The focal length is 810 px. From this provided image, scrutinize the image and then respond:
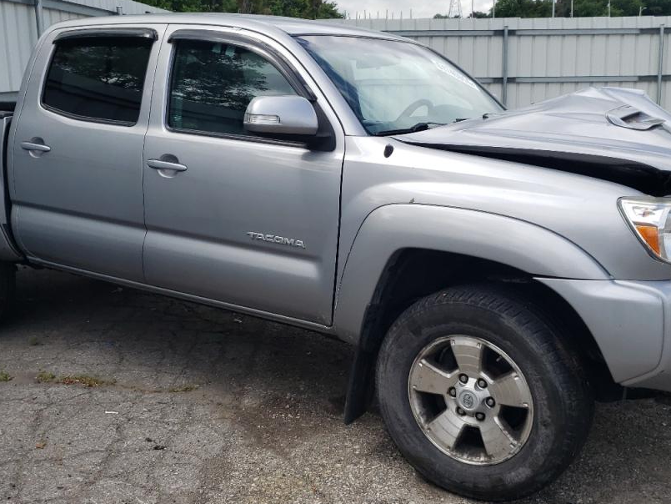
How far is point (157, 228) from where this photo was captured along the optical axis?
404 centimetres

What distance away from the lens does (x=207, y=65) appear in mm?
4008

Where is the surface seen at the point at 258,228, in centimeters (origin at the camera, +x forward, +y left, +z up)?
(367, 35, 11)

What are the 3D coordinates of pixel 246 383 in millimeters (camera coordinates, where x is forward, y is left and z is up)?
(4431, 487, -715)

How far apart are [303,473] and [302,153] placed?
4.50 ft

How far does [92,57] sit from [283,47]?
51.9 inches

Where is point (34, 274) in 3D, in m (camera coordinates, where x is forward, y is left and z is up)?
(6.72, 2.51, -0.19)

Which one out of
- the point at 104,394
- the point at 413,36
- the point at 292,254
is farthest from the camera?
the point at 413,36

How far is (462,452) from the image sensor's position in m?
3.22

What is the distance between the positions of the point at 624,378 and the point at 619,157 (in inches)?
30.5

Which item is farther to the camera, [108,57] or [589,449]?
[108,57]

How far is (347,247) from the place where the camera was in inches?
134

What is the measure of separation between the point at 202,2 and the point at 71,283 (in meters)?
31.2

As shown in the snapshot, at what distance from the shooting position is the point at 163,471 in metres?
3.45

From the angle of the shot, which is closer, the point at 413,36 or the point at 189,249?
the point at 189,249

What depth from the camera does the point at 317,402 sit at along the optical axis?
4.19 m

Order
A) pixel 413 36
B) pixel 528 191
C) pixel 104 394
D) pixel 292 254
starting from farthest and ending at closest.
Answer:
pixel 413 36 → pixel 104 394 → pixel 292 254 → pixel 528 191

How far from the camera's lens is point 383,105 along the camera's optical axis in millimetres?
3736

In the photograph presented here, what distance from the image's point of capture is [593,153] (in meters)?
2.92

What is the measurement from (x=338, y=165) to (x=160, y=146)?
1043mm

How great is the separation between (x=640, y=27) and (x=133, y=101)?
15858 millimetres

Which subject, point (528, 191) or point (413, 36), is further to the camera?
point (413, 36)

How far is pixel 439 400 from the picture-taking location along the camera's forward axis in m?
3.30
